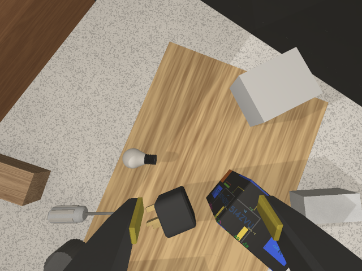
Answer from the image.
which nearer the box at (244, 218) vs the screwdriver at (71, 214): the box
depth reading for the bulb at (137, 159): 220mm
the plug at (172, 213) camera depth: 195mm
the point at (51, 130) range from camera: 249mm
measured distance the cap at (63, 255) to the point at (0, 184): 118mm
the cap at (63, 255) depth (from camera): 207mm
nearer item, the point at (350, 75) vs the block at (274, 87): the block at (274, 87)
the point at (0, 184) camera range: 217mm
